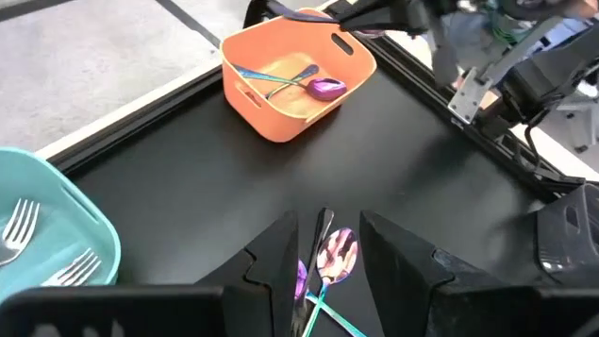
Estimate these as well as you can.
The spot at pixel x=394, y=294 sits 7.6 centimetres from the camera.
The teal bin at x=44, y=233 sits 28.1 centimetres from the camera.
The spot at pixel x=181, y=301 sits 3.5 centimetres from the camera.
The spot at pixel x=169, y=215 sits 32.9 centimetres from the camera.
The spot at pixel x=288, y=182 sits 39.4 centimetres from the camera.
